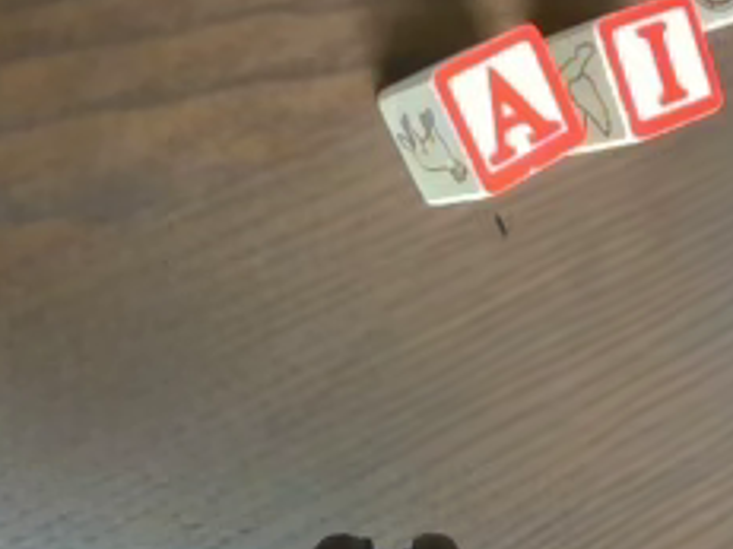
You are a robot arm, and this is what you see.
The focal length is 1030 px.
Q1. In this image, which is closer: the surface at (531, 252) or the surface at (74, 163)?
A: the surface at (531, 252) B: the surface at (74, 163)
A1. B: the surface at (74, 163)

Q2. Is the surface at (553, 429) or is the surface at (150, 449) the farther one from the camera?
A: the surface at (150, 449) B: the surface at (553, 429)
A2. B: the surface at (553, 429)

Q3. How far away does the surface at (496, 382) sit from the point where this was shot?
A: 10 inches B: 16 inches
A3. A: 10 inches

